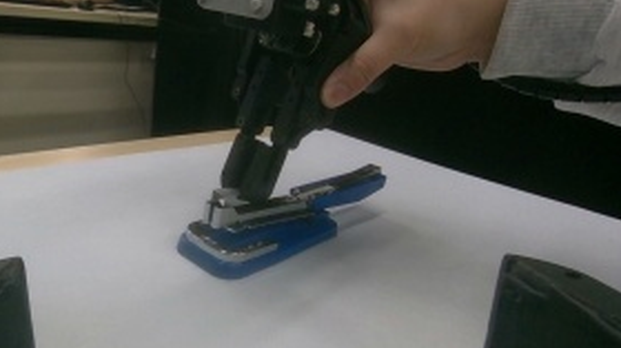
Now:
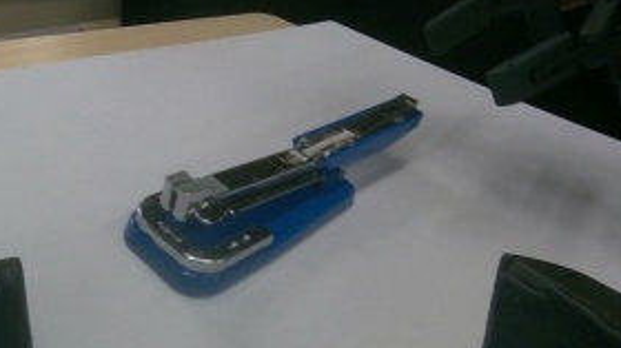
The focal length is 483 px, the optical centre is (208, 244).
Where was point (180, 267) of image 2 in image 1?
[216, 259]
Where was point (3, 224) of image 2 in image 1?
[98, 240]
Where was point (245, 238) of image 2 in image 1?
[258, 243]
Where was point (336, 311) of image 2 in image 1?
[323, 289]
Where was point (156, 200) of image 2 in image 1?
[198, 223]
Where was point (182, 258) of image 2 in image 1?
[218, 253]
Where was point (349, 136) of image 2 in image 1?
[330, 188]
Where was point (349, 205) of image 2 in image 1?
[334, 234]
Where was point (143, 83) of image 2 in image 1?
[181, 167]
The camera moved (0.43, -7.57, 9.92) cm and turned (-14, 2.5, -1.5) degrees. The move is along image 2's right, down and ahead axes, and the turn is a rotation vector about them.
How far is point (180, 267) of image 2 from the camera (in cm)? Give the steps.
Same point in image 1: (216, 259)
Lens distortion: small
Corrected for the turn = (216, 259) rotated by (14, -2.5, 1.5) degrees = (196, 139)
Parallax in y = 139 - 267 = -128 px
Pixels from centre = 139 - 244 = -105 px
Depth = (focal length * move down - pixels from centre * move ahead) / parallax = (483 * (-7.57) - (-105) * 9.92) / (-128) = (-3656.31 - (-1041.6)) / (-128) = -2614.71 / (-128) = 20.4 cm
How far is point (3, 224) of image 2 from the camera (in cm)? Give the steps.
Same point in image 1: (98, 240)
Lens distortion: small
Corrected for the turn = (98, 240) rotated by (14, -2.5, 1.5) degrees = (73, 115)
Parallax in y = 115 - 224 = -109 px
Pixels from centre = 115 - 244 = -129 px
Depth = (focal length * move down - pixels from centre * move ahead) / parallax = (483 * (-7.57) - (-129) * 9.92) / (-109) = (-3656.31 - (-1279.68)) / (-109) = -2376.63 / (-109) = 21.8 cm
